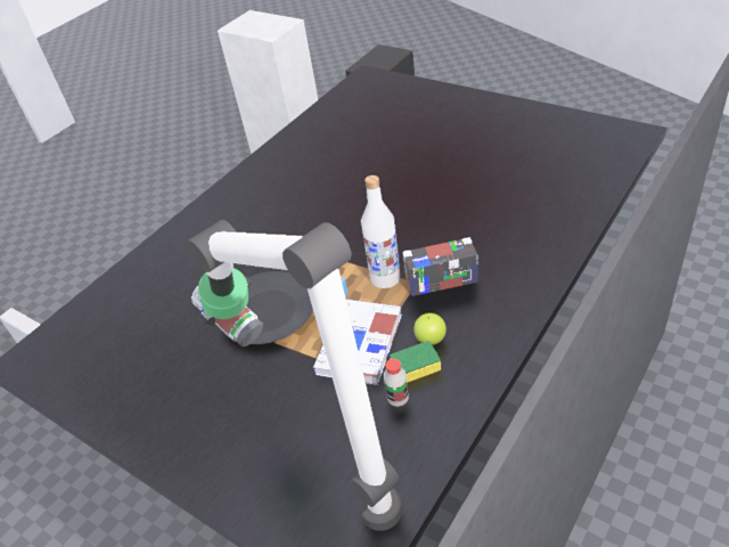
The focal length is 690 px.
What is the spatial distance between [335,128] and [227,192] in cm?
43.8

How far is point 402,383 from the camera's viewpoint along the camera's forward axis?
140.1 centimetres

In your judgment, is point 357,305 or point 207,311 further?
point 357,305

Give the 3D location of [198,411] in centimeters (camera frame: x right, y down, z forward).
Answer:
(-35.9, 30.0, 149.6)

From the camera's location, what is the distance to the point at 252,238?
96.0cm

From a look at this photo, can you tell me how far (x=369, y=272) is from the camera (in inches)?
67.11

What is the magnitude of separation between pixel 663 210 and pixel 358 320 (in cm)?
74.2

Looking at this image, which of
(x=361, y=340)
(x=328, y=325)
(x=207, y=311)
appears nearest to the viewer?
(x=328, y=325)

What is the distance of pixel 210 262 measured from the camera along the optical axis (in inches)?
41.50

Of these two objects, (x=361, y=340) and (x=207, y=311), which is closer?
(x=207, y=311)

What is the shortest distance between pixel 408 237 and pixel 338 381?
0.886m

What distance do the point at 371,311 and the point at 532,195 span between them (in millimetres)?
609

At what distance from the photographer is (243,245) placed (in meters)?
0.968

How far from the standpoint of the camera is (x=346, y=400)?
102.0 cm

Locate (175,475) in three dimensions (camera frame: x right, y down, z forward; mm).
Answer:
(-379, 406, 1387)

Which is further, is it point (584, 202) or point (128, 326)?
point (584, 202)

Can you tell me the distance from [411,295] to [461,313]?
13.4cm

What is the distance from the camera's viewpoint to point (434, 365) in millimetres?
1479

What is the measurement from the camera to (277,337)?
160.1cm

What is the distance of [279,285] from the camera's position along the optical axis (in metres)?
1.743

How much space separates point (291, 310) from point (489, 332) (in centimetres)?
47.8

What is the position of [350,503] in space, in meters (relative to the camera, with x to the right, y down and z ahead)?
(-0.027, 0.432, 1.298)

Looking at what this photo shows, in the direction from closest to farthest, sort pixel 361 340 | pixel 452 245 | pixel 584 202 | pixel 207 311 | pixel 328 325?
1. pixel 328 325
2. pixel 207 311
3. pixel 361 340
4. pixel 452 245
5. pixel 584 202
